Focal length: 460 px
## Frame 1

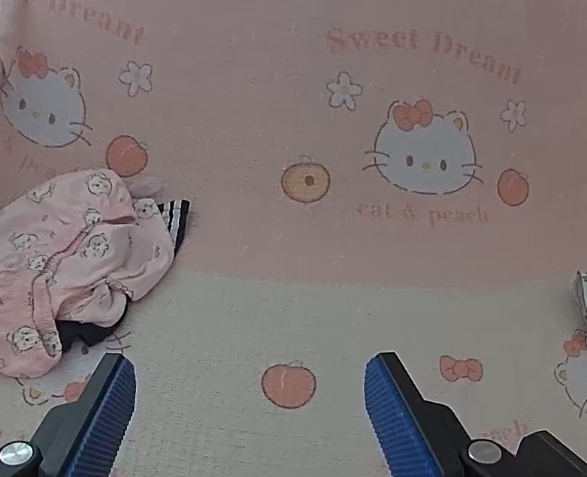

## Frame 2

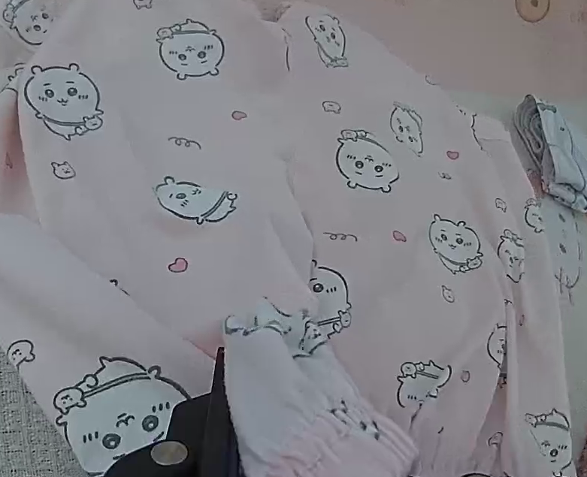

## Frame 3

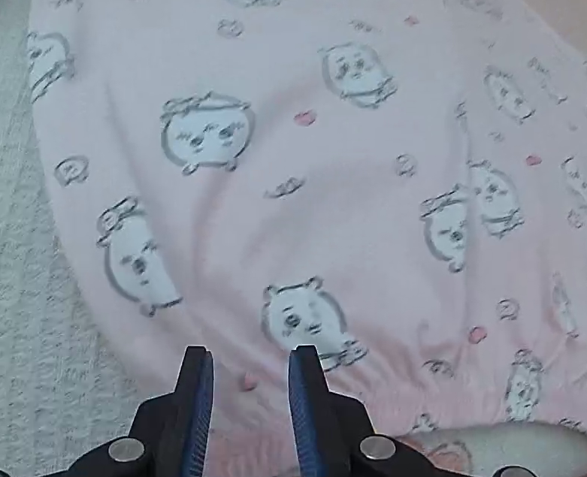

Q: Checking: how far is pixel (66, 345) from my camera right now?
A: roughly 14 cm
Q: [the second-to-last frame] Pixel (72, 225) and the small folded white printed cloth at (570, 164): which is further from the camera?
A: the small folded white printed cloth at (570, 164)
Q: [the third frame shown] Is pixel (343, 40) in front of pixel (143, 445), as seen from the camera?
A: no
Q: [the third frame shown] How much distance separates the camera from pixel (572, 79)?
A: roughly 34 cm
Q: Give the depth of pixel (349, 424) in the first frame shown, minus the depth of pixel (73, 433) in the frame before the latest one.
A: 28 cm
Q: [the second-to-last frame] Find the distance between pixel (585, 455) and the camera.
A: roughly 27 cm
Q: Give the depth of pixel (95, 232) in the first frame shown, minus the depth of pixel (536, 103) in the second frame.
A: 8 cm
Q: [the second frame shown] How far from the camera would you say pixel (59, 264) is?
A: roughly 13 cm
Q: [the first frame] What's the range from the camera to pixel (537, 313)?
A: roughly 50 cm
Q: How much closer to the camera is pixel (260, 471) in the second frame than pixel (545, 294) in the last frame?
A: 15 cm
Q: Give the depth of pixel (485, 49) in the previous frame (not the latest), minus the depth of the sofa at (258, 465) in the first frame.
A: 14 cm
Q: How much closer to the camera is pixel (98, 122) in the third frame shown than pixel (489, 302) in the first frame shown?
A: 34 cm
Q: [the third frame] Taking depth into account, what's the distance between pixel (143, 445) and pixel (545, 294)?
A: roughly 23 cm
